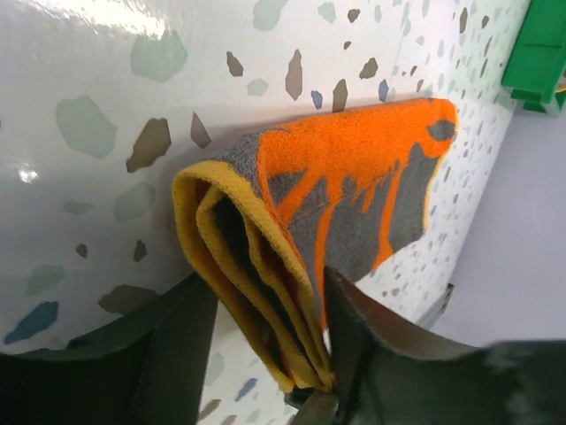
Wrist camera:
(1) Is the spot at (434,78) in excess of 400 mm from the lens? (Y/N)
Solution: N.
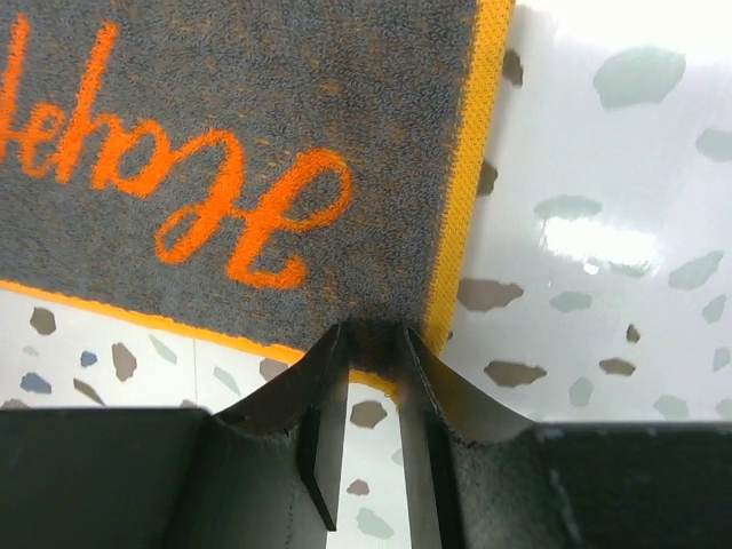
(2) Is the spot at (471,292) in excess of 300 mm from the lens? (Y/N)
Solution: N.
